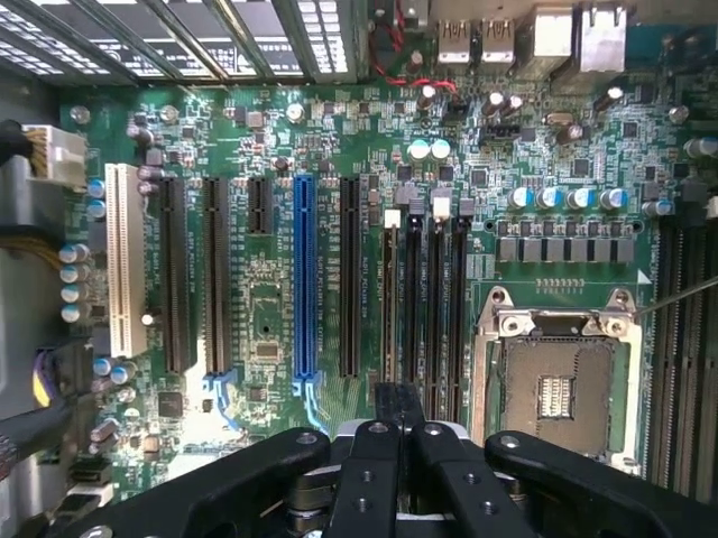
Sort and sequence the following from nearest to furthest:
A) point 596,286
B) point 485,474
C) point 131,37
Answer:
point 485,474 → point 131,37 → point 596,286

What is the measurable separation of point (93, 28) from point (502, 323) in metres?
0.194

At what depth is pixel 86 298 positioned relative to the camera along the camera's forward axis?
20.5 cm

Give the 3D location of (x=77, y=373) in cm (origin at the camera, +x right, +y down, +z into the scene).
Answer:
(-12.6, 4.5, 19.7)

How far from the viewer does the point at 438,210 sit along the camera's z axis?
0.183 metres

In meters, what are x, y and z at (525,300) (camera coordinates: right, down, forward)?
(0.076, 0.012, 0.201)

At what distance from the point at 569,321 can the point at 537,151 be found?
78 mm

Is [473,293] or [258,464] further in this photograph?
[473,293]

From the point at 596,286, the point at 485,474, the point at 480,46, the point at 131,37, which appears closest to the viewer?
the point at 485,474

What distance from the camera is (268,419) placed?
0.686ft

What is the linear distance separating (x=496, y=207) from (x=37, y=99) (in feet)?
0.689

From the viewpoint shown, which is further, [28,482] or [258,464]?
[28,482]

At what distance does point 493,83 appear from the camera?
19.3 centimetres

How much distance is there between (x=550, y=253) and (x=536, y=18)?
0.094 metres

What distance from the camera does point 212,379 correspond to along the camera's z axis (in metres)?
0.195

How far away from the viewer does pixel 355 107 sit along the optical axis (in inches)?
7.75

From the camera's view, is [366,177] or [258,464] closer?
[258,464]

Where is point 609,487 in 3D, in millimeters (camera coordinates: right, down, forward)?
(48, 41, 83)

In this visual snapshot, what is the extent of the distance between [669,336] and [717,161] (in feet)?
0.264

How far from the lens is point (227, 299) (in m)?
0.203

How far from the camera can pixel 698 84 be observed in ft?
0.630

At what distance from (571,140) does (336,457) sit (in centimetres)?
16.4

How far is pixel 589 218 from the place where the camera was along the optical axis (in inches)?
7.76
